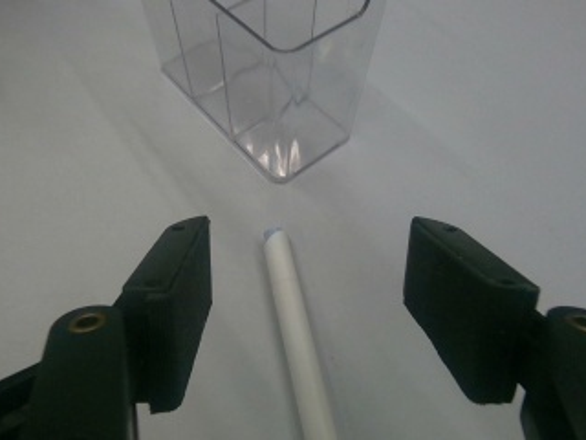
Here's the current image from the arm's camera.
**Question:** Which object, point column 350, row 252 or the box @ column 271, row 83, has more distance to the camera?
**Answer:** point column 350, row 252

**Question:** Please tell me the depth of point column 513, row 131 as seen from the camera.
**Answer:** 10.1 in

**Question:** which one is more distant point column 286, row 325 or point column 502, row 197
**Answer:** point column 502, row 197

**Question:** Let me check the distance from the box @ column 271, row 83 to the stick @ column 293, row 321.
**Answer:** 4.0 in

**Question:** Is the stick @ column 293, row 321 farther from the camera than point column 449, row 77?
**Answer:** no

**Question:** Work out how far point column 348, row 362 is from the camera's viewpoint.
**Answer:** 7.1 in

